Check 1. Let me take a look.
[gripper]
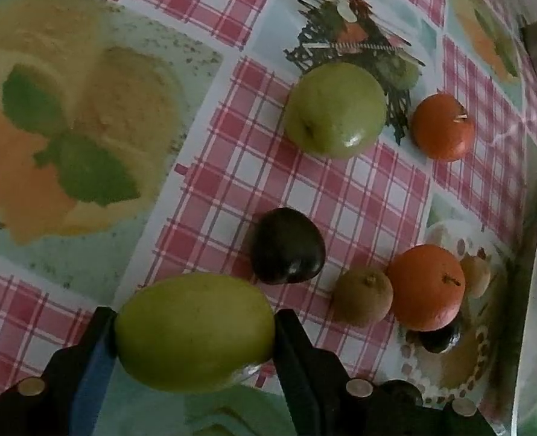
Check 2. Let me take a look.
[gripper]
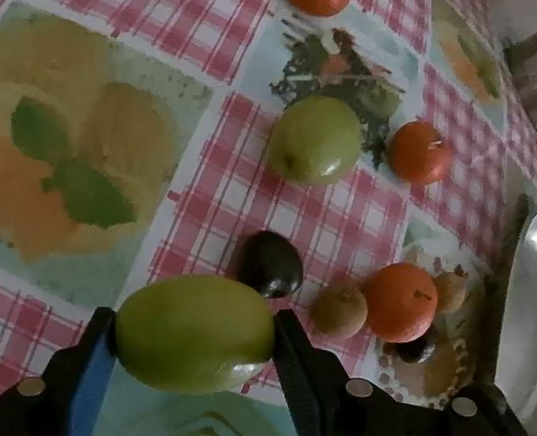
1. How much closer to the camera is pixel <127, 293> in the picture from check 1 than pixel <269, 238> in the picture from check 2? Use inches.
1.1
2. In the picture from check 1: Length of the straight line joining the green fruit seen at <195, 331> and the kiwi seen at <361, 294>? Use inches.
2.9
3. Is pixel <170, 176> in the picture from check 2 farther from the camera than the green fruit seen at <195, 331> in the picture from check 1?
yep
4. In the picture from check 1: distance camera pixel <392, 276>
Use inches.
6.3
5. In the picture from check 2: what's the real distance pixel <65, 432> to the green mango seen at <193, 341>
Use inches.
1.7
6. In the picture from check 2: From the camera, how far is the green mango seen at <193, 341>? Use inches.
3.6
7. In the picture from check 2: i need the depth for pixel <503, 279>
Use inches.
9.3
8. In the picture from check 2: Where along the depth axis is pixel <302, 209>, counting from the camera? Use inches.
7.0
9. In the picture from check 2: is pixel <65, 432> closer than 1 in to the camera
nope
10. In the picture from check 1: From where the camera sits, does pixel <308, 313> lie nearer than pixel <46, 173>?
nope
